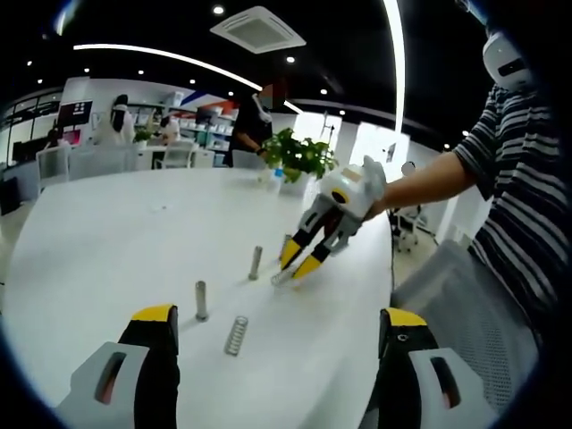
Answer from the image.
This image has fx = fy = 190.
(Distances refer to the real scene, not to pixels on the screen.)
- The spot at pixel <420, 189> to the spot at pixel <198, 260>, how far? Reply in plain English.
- The spot at pixel <420, 189> and the spot at pixel <198, 260> are 412 mm apart.
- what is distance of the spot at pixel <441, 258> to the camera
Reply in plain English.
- The spot at pixel <441, 258> lies at roughly 257 mm from the camera.
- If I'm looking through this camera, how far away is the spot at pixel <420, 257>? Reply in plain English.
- The range from the camera to the spot at pixel <420, 257> is 2593 mm.
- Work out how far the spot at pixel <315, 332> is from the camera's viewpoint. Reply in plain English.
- The distance between the camera and the spot at pixel <315, 332> comes out to 217 mm.
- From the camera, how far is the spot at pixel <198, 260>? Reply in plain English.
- From the viewpoint of this photo, the spot at pixel <198, 260> is 302 mm away.
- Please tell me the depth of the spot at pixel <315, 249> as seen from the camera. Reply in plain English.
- The camera depth at the spot at pixel <315, 249> is 270 mm.
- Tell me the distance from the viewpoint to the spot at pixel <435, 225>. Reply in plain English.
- The camera is separated from the spot at pixel <435, 225> by 3668 mm.
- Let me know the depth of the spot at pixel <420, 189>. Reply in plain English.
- The photo places the spot at pixel <420, 189> at a depth of 269 mm.
